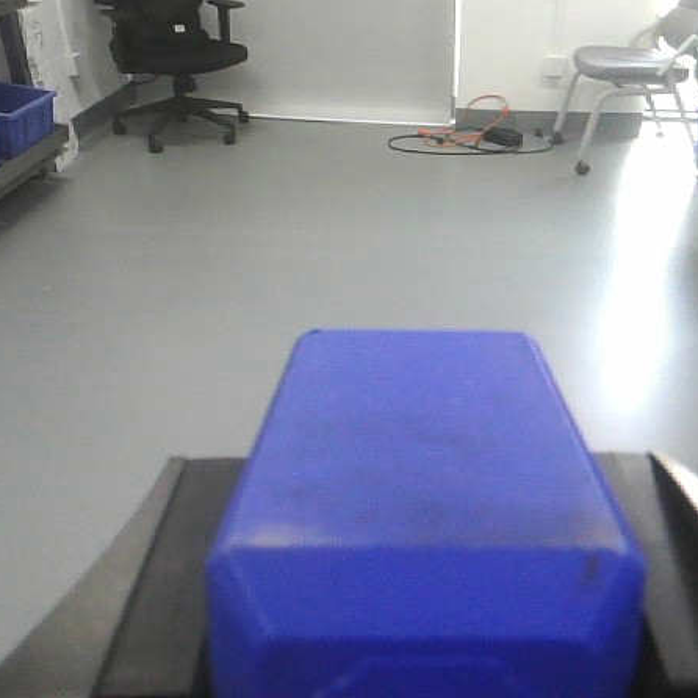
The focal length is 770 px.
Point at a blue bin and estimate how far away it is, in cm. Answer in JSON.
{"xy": [426, 540], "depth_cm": 7.3}
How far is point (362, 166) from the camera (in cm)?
335.5
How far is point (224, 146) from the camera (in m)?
3.447
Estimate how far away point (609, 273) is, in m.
2.515
